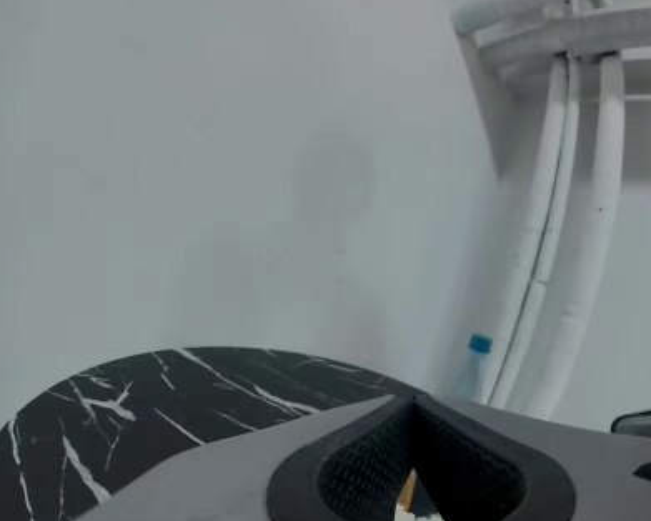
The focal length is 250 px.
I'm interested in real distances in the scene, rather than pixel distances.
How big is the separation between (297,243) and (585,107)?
1.122 meters

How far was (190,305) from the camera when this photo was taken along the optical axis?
0.553 metres

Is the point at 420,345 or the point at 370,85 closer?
the point at 370,85

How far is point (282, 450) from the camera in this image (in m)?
0.066

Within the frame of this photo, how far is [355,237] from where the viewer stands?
2.256 ft

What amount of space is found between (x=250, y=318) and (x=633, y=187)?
1.230 meters

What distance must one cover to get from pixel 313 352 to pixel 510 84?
140.1cm

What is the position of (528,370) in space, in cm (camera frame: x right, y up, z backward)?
(54.2, -31.1, -50.4)

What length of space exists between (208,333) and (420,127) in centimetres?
82.3

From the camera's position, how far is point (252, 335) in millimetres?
616

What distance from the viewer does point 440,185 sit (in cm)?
78.0

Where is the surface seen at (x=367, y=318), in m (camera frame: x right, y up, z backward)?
(0.120, -0.176, -0.740)

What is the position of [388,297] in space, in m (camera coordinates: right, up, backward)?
(0.192, -0.114, -0.759)

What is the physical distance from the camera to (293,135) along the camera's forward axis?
23.12 inches

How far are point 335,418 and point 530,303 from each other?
0.713m

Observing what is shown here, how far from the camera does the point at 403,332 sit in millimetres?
805

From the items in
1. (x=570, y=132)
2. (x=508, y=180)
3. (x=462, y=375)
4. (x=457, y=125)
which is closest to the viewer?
(x=462, y=375)

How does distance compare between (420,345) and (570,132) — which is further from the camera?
(420,345)

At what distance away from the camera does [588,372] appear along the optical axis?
449 millimetres

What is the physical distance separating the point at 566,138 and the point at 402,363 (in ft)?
3.125

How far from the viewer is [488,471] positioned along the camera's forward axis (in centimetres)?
4.8

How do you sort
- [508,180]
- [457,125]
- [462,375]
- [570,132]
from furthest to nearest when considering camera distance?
[508,180]
[457,125]
[570,132]
[462,375]

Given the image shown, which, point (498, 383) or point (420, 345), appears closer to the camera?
point (498, 383)
